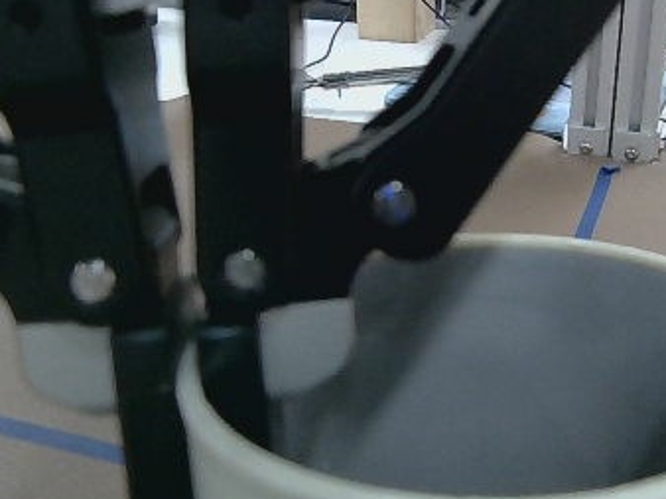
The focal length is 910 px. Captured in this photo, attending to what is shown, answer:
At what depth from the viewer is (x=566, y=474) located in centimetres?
16.6

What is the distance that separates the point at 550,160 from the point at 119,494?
392 mm

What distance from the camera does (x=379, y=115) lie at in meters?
0.124

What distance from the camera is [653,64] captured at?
23.54 inches

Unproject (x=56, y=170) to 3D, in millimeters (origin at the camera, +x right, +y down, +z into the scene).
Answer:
(-32, -9, 110)

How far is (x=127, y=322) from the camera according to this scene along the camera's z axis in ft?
0.391

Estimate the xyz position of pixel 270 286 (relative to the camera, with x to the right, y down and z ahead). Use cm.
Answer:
(-0.8, 0.5, 11.8)

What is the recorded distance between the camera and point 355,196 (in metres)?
0.118

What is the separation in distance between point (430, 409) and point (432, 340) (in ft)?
0.042

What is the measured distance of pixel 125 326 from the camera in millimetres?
119

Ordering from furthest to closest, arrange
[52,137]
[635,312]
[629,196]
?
[629,196] → [635,312] → [52,137]

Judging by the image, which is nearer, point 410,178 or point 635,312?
point 410,178

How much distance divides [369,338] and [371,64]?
3.620 ft

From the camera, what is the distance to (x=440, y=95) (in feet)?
0.372

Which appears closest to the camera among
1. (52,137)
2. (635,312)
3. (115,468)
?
(52,137)

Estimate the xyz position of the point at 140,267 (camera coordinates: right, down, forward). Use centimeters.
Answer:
(-2.3, 0.2, 11.6)

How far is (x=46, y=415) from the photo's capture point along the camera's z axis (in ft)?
1.399

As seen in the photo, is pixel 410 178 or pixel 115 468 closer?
pixel 410 178

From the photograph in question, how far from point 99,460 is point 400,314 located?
0.886 ft

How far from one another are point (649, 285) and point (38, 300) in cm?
9.6

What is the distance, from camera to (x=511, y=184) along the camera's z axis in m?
0.616

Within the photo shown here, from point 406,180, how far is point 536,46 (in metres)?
0.024

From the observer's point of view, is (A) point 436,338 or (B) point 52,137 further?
(A) point 436,338
